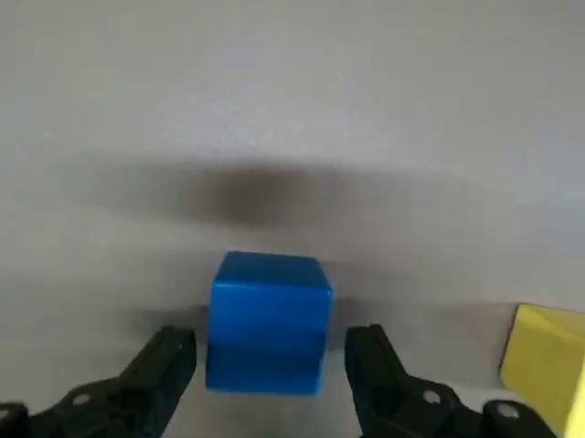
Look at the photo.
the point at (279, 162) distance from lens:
17.9cm
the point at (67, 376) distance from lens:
18.8cm
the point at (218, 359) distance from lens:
14.3cm
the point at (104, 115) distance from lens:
16.9cm
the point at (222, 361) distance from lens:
14.3cm
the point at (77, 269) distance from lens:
18.0cm
